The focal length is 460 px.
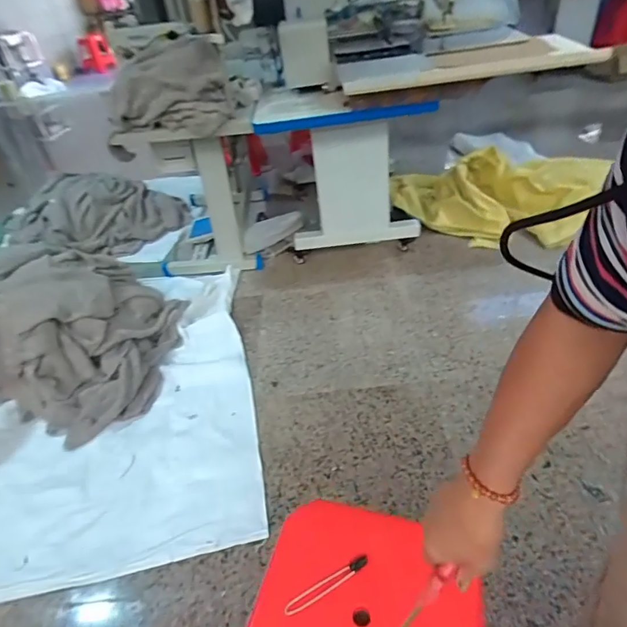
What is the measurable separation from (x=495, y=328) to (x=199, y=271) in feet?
4.17

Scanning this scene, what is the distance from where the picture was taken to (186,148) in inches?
68.50

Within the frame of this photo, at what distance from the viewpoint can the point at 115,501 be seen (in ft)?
4.26

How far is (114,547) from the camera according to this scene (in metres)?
1.21

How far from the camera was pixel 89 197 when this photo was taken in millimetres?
2345

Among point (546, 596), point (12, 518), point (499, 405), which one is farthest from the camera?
point (12, 518)

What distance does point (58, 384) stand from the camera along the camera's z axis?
59.46 inches

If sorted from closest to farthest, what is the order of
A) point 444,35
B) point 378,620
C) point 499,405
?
point 499,405, point 378,620, point 444,35

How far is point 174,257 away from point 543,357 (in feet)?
6.30

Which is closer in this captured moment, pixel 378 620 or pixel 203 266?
pixel 378 620

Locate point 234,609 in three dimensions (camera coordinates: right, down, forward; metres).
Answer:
(-0.185, 0.694, 1.071)

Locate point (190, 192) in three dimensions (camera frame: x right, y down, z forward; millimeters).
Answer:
(-687, -674, 2557)

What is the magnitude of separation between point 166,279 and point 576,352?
1.85m

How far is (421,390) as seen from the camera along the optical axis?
58.30 inches

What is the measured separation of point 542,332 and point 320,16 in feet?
5.54

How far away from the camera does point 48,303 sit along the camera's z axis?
1.53m

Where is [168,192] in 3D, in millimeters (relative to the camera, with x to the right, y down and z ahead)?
(-801, -667, 2531)

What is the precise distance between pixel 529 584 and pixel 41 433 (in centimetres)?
147.9

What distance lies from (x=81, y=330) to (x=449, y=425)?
1220 mm

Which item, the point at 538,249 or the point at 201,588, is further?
the point at 538,249

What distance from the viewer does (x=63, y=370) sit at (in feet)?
4.92

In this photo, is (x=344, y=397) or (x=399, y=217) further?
(x=399, y=217)

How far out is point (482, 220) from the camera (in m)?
2.07
